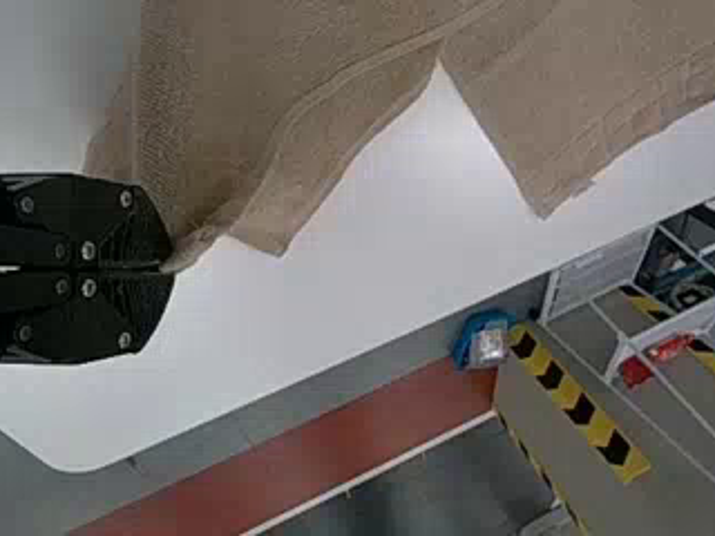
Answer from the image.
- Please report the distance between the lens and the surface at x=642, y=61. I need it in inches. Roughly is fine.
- approximately 17 inches
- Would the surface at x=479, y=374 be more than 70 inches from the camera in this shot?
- yep
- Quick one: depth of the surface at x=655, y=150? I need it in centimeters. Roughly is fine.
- approximately 55 centimeters
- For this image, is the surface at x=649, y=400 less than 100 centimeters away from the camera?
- nope
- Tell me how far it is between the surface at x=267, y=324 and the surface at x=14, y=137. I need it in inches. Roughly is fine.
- approximately 10 inches
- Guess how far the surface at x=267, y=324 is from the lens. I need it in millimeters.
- approximately 458 millimeters
